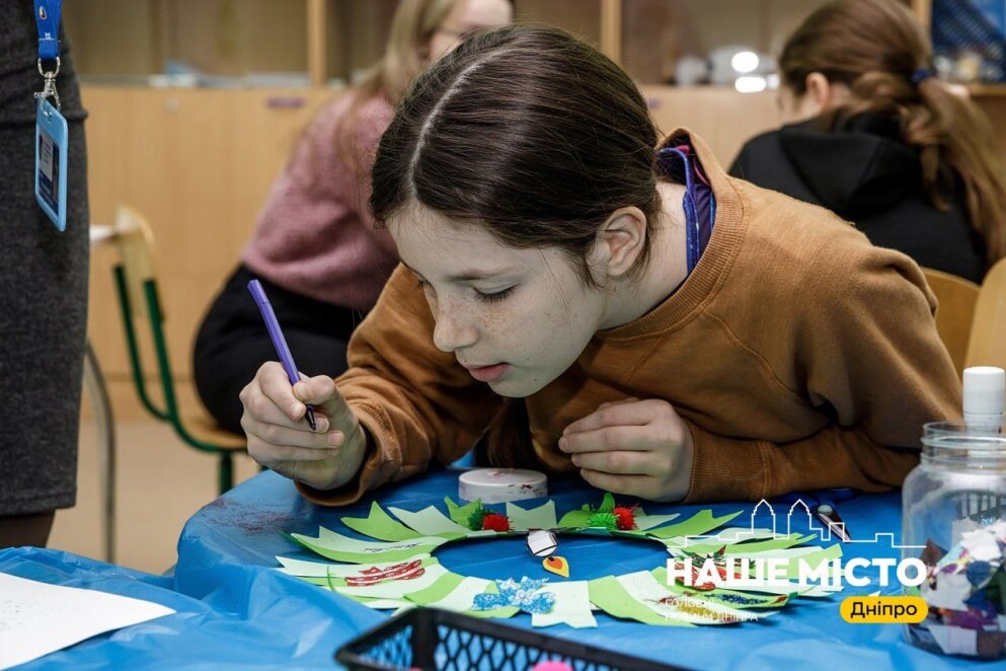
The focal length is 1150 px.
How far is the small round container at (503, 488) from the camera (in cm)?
106.9
